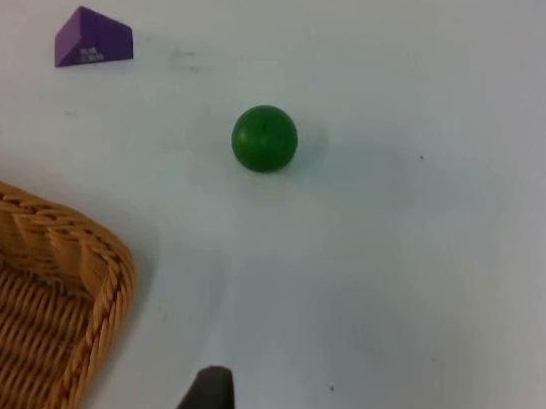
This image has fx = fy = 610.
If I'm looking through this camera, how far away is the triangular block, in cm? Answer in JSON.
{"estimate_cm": 44.2}
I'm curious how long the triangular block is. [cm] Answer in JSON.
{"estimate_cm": 5.8}
